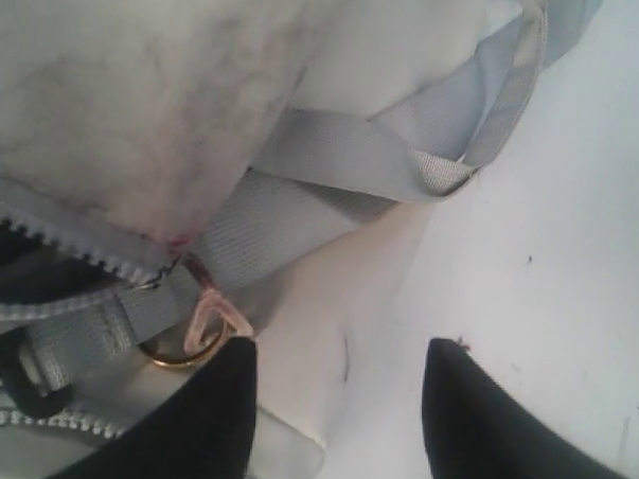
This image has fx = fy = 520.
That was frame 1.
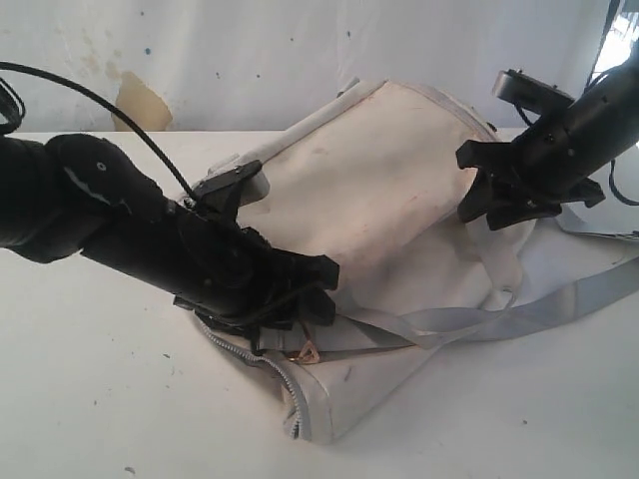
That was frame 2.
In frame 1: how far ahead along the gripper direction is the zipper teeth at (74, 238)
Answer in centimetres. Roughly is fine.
1 cm
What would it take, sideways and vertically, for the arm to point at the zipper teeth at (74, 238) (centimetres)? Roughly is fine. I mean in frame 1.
left by 6 cm; up by 3 cm
